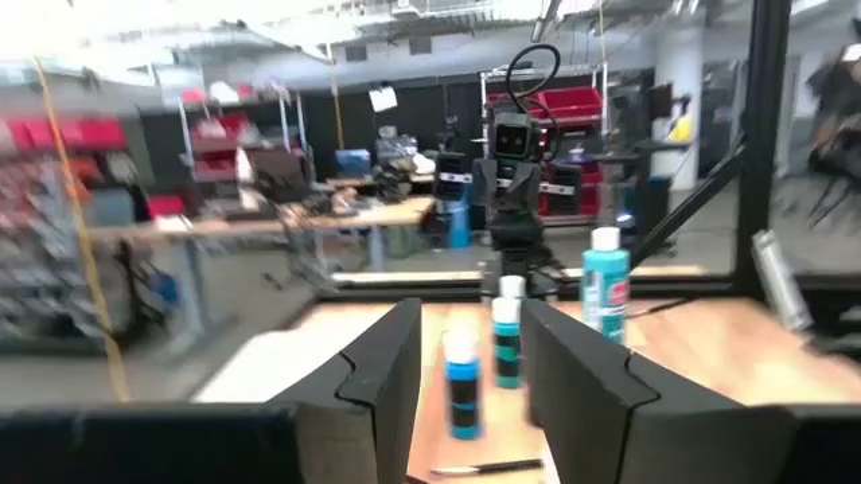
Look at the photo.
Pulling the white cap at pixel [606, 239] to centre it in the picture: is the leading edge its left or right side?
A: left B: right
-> A: left
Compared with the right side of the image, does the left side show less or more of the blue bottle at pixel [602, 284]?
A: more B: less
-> B: less
